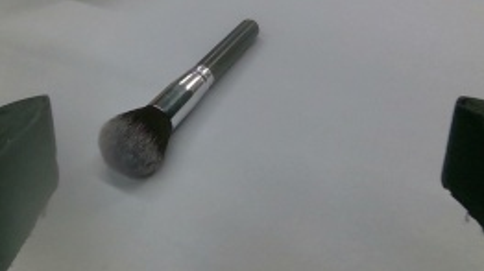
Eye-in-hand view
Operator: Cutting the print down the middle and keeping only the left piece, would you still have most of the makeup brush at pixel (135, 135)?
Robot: yes
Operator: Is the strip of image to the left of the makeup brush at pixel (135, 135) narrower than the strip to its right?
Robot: yes
